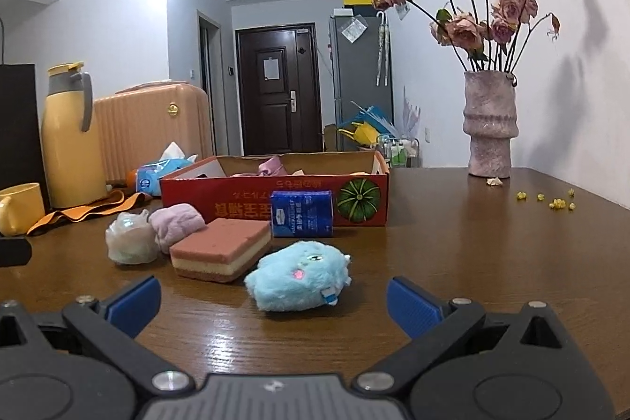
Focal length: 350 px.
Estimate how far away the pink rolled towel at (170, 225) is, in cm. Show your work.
Actual size ≈ 5.4 cm
Opposite edges: (155, 236), (195, 208)
Size in the image = √((195 − 155)² + (236 − 208)²) = 49 px
Distance from the camera = focal length × actual size / size in the image = 350 × 5.4 / 49 = 38.6 cm
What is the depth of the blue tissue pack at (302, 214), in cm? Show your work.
Actual size ≈ 7.5 cm
Opposite edges: (271, 214), (333, 214)
Size in the image = 333 − 271 = 62 px
Distance from the camera = focal length × actual size / size in the image = 350 × 7.5 / 62 = 42.3 cm
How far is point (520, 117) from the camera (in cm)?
82.0
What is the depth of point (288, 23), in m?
4.566
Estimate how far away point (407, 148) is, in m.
2.100
